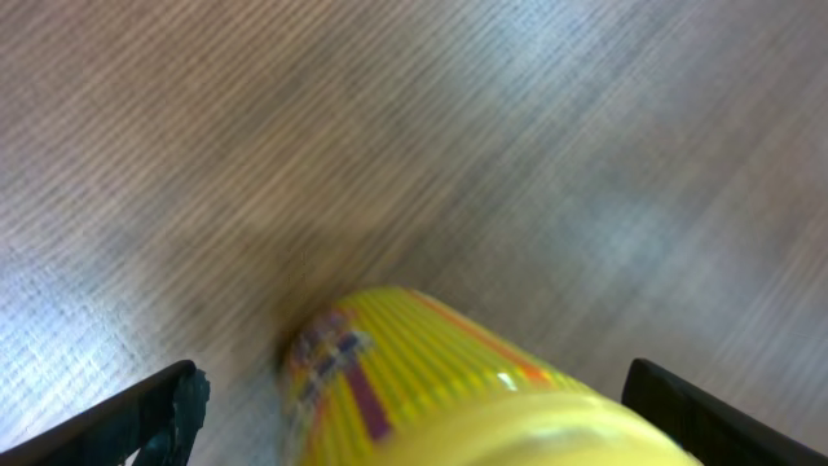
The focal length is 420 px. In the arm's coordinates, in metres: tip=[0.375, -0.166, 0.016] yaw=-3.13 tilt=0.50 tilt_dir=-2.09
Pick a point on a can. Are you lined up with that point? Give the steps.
Can: pixel (412, 390)
Going straight down, the gripper lands at: (383, 343)
Gap right in the picture ≈ -0.010 m (measured in the arm's xy plane; from this camera angle, the point appears right of the landing spot)
Gap up in the picture ≈ 0.014 m (measured in the arm's xy plane; from this camera angle, the point appears below the landing spot)
Picture right, in the arm's axes = (cos(yaw), sin(yaw)) = (cos(-3.13), sin(-3.13)) = (-1.000, -0.012)
Picture up, in the arm's axes = (-sin(yaw), cos(yaw)) = (0.012, -1.000)
Move = gap right × picture right + gap up × picture up = -0.010 × (-1.000, -0.012) + 0.014 × (0.012, -1.000) = (0.010, -0.014) m
Goal = tip + move = (0.375, -0.166) + (0.010, -0.014) = (0.385, -0.180) m
Distance to move = √(0.010² + (-0.014)²) = 0.017 m
Lined up (within 0.02 m)? 0.017 < 0.02, so yes
